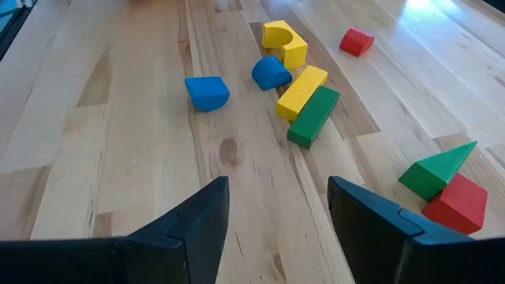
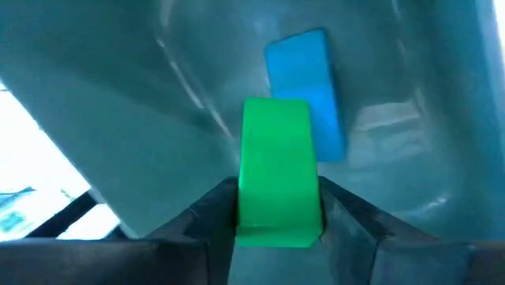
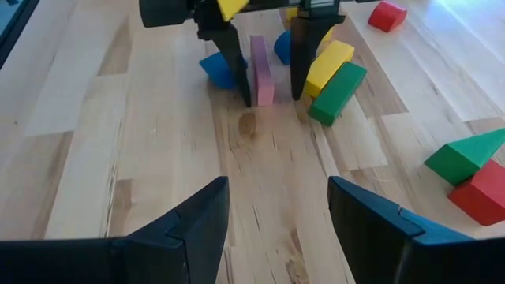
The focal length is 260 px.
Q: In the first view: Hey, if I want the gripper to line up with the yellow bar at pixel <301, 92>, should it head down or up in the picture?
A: up
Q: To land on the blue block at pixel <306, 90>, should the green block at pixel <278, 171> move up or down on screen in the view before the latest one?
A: up
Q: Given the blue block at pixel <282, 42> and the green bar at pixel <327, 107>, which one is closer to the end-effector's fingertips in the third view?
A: the green bar
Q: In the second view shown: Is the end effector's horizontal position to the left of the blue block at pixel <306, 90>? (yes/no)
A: yes
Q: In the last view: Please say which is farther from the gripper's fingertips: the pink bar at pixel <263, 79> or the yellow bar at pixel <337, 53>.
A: the yellow bar
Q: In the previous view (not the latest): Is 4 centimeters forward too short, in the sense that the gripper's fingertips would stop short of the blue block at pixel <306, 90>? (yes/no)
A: no
